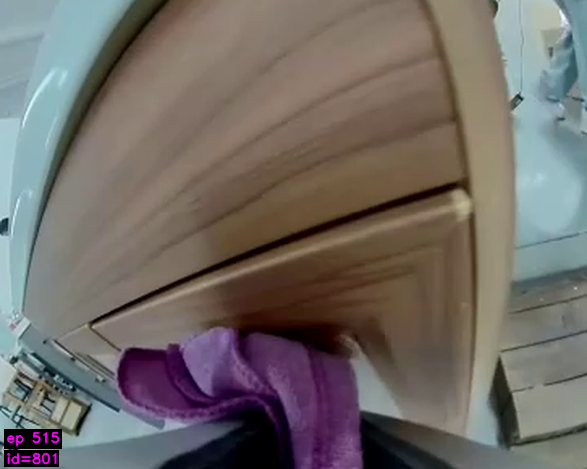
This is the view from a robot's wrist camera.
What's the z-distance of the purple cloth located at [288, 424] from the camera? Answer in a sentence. In this image, the depth of the purple cloth located at [288, 424] is roughly 2.8 in.
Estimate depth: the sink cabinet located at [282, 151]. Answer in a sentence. The estimated depth of the sink cabinet located at [282, 151] from the camera is 2.7 in.
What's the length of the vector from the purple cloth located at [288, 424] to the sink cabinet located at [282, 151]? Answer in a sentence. The 3D distance between the purple cloth located at [288, 424] and the sink cabinet located at [282, 151] comes to 3.6 in.
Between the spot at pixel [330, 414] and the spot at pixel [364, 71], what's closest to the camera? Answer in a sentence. The nearer to the camera, of the spot at pixel [330, 414] and the spot at pixel [364, 71], is the spot at pixel [364, 71].
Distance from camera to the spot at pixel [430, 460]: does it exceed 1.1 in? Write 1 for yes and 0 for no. 1
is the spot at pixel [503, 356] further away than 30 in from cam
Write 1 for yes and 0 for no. 0
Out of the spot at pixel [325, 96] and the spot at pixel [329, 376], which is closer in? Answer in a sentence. In this photo, of the spot at pixel [325, 96] and the spot at pixel [329, 376], the one closer to the camera is the spot at pixel [325, 96].
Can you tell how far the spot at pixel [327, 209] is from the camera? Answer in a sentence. The scene depth at the spot at pixel [327, 209] is 2.9 in.
